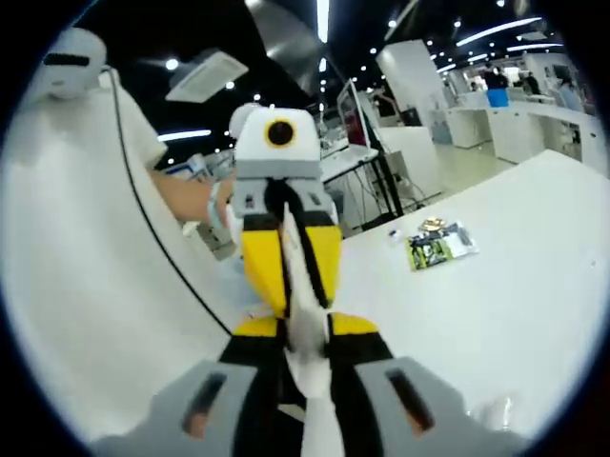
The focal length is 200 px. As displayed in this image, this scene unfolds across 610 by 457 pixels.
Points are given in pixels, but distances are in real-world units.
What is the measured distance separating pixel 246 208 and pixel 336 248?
0.219 ft

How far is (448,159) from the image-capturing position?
2.442m

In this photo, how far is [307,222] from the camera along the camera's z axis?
128mm

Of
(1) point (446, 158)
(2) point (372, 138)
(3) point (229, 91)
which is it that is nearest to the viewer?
(2) point (372, 138)

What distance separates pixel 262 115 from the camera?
0.149 meters

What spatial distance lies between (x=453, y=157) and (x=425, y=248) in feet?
10.264

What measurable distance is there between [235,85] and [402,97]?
357.7 cm

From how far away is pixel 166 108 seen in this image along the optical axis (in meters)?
2.395

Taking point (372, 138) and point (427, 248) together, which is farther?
point (372, 138)

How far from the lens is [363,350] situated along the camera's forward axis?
7.0 cm

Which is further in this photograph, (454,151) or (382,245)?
(454,151)

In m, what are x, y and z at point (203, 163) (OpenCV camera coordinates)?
(-2.906, -1.797, 4.934)

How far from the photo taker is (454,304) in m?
0.243

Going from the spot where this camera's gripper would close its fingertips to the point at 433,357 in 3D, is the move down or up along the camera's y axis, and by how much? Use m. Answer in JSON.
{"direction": "down", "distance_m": 0.129}

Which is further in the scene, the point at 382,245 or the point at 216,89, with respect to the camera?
the point at 216,89

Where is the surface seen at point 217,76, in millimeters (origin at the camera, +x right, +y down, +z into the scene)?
(-1192, -2029, 1934)

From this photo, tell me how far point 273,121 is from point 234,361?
0.549 ft

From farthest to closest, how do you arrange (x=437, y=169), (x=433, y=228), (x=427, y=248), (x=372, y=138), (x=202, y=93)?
(x=202, y=93) → (x=437, y=169) → (x=372, y=138) → (x=433, y=228) → (x=427, y=248)

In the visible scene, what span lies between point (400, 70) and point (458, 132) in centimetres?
182.0

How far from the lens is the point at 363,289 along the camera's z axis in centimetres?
38.2

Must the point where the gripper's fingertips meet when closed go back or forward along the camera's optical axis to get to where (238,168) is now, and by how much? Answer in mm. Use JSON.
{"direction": "forward", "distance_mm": 37}

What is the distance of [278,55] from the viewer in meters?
0.640

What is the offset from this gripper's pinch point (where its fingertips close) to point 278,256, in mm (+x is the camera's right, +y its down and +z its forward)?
(-25, -40, -27)

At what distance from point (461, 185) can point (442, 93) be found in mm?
2180

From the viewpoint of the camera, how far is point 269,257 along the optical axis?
10.0 cm

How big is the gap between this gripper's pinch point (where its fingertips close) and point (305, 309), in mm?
47

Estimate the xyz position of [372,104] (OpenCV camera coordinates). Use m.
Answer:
(1.684, -3.126, 4.209)
